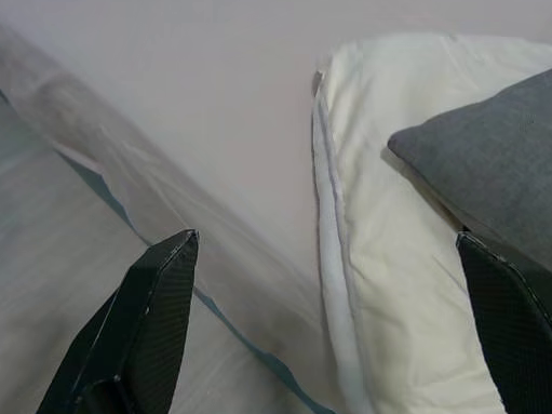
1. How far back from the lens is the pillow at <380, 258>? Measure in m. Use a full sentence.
The camera sees the pillow at <380, 258> at a depth of 0.267 m.
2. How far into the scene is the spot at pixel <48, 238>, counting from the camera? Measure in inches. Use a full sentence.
From where the picture was taken, the spot at pixel <48, 238> is about 34.4 in away.
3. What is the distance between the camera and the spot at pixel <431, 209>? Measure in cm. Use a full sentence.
From where the picture was taken, the spot at pixel <431, 209> is about 26.4 cm away.
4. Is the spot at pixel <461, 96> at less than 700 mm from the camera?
Yes.
